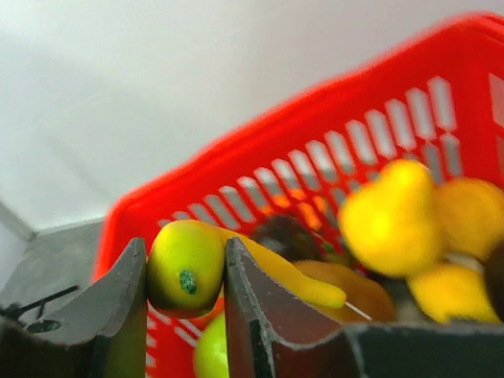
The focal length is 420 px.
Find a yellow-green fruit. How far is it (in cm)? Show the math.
Location: (187, 254)
Edges: (185, 220), (185, 318)
Apparent size = 318 - 220 = 98 px
Physical size ~ 3.0 cm
Depth = focal length * physical size / apparent size = 420 * 3.0 / 98 = 12.9 cm
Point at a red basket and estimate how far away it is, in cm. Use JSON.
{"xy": [478, 101], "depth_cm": 29.4}
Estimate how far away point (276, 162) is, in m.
0.34
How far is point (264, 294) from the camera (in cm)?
9.3
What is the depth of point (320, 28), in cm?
50.0
